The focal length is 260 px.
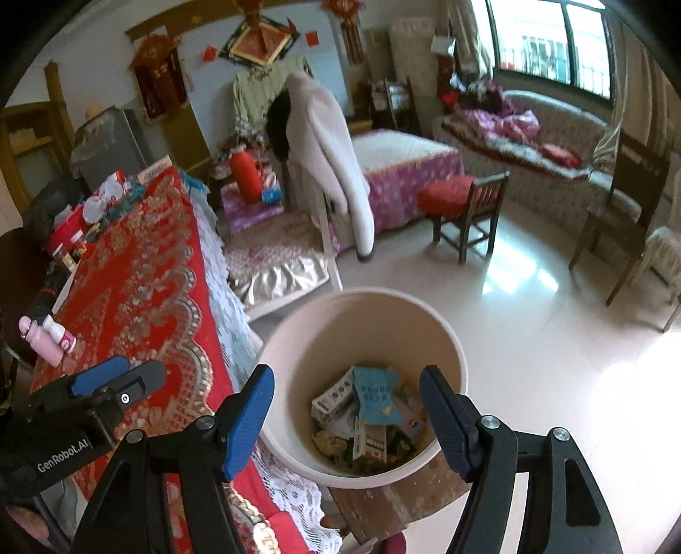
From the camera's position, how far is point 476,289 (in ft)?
3.957

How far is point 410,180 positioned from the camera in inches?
55.25

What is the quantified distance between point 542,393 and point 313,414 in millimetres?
949

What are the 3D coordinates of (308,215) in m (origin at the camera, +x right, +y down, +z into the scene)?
(-0.139, -0.363, 1.043)

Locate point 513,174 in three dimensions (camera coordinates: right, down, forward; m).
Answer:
(1.314, -0.985, 1.531)

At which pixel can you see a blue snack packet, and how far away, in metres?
(377, 394), 0.437 metres

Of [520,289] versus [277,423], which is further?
[520,289]

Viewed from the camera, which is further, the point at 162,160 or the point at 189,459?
the point at 162,160

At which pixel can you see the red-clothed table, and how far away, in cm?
(141,277), 47.6 cm

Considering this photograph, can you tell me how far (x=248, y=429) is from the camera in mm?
85

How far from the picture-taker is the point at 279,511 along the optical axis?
0.606ft

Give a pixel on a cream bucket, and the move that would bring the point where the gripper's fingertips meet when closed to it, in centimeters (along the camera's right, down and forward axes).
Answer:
(443, 337), offset (12.6, 0.7, 18.4)

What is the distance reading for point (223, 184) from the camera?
7.183 ft

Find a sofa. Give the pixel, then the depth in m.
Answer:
(532, 149), 1.421 m

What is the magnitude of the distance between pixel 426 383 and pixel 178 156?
9.827 ft

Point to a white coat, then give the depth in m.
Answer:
(328, 162), 0.587 m

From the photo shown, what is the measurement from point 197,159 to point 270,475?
2.932 meters

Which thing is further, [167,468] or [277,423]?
[277,423]

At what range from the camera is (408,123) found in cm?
254.7

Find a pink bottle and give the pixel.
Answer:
(47, 337)

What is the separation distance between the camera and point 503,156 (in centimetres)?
151.4

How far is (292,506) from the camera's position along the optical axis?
0.220 meters

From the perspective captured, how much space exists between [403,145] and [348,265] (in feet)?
3.237
